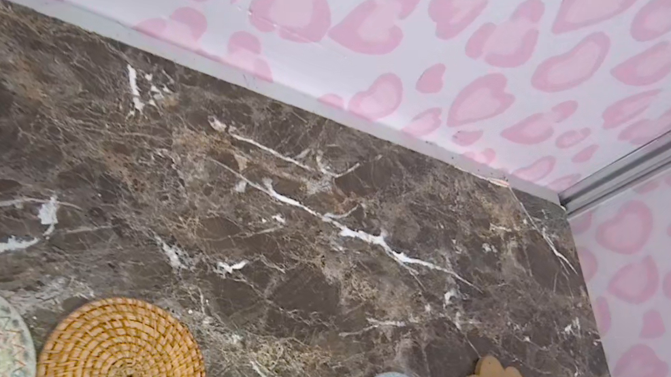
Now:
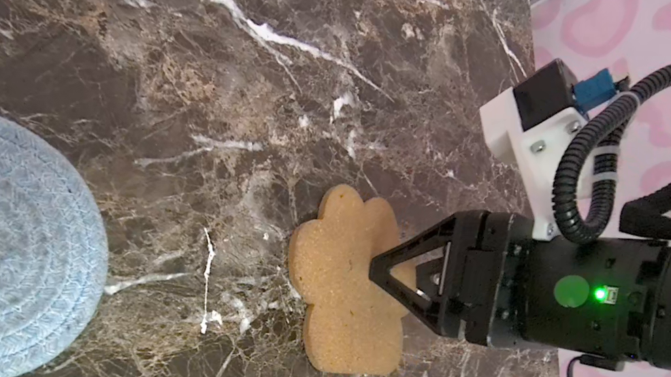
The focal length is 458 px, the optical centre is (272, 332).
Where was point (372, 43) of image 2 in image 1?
[464, 257]
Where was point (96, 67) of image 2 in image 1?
[320, 284]
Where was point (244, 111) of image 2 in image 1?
[394, 303]
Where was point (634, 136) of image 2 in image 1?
out of view
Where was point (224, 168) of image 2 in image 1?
[385, 337]
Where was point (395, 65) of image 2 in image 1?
[480, 269]
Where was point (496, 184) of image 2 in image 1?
[563, 346]
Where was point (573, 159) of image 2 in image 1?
moved
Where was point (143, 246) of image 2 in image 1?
out of view
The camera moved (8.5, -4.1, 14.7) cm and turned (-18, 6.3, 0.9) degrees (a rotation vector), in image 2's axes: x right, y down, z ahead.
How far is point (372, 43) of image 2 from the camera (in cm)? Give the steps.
In image 1: (464, 257)
Lens distortion: small, but non-square pixels can throw off triangulation
Depth by eye: about 34.2 cm
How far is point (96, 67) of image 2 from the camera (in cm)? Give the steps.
In image 1: (320, 284)
Lens distortion: small, but non-square pixels can throw off triangulation
Depth by eye: about 22.8 cm
